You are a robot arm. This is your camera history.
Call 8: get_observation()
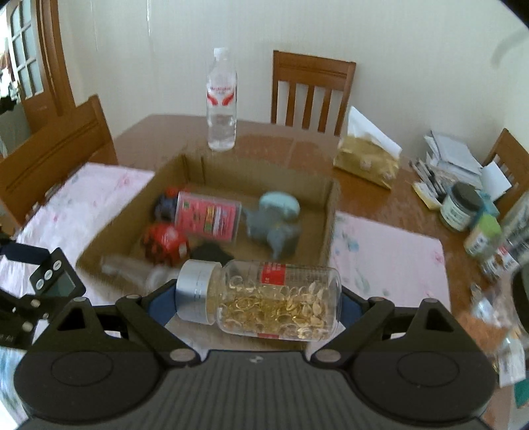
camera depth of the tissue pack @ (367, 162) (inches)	16.8
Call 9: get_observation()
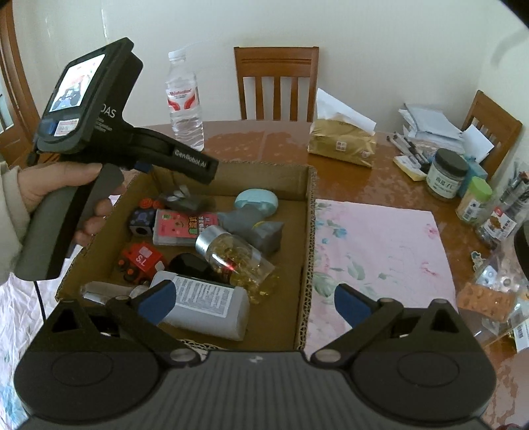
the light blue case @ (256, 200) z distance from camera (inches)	12.9
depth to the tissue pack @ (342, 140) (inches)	16.4
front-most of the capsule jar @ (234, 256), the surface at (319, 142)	capsule jar @ (234, 256)
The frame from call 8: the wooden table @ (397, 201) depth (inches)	16.5
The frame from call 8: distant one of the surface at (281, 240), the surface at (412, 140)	surface at (412, 140)
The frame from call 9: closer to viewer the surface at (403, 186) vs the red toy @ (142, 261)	red toy @ (142, 261)
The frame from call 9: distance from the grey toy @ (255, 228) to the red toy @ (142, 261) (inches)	5.2
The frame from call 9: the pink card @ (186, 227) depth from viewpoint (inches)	11.5
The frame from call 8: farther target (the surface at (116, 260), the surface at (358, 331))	surface at (116, 260)
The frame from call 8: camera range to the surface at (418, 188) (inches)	17.2
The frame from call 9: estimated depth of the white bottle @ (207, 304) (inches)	7.4
